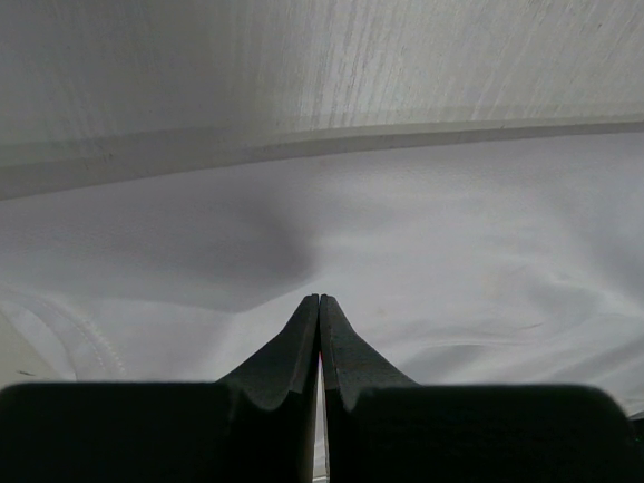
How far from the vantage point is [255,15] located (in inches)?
3.80

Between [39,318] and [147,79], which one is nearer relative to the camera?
[147,79]

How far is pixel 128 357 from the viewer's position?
19.0 centimetres

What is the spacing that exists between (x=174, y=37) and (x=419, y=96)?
2.50 inches

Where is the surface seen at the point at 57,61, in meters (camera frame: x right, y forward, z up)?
(-0.058, 0.097, 0.040)

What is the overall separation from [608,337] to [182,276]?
274mm

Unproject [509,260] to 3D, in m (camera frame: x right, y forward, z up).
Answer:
(0.083, 0.193, -0.008)

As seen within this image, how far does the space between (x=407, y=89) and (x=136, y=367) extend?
0.166 meters

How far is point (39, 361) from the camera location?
0.598ft

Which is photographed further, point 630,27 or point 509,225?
point 509,225

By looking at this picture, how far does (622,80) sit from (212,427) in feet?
0.488

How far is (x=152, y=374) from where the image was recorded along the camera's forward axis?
20.4cm

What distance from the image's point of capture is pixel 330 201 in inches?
5.65

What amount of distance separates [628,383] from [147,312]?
401 mm

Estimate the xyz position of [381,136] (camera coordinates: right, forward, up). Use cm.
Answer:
(1.7, 12.8, 3.0)

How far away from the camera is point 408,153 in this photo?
134mm

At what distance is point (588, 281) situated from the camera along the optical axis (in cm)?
21.8

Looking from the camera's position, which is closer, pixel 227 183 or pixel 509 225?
pixel 227 183

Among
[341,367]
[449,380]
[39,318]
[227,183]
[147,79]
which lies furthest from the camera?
[449,380]

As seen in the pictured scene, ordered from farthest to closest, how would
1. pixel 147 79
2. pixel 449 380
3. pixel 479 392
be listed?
pixel 449 380 > pixel 147 79 > pixel 479 392

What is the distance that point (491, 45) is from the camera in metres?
0.112

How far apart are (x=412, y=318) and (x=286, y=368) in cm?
14.4

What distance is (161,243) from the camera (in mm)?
144
